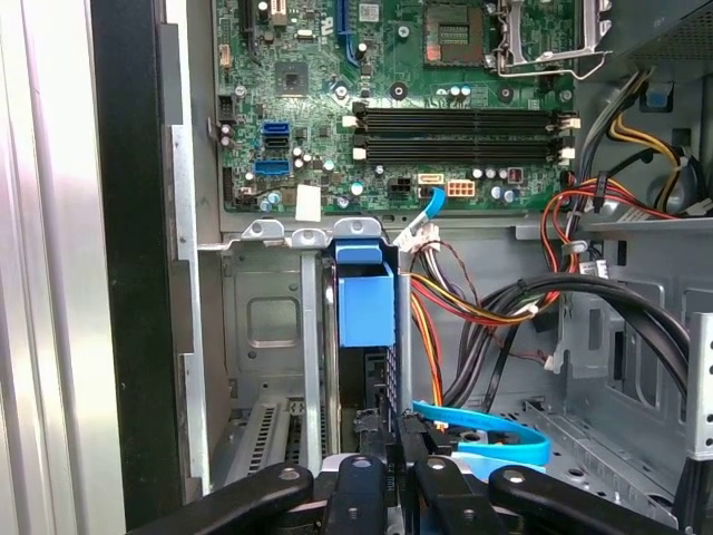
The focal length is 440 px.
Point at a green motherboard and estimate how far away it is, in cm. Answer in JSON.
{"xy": [370, 100], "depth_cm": 29.9}
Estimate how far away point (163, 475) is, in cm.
14.7
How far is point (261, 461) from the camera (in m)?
0.227
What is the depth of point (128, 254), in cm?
14.1
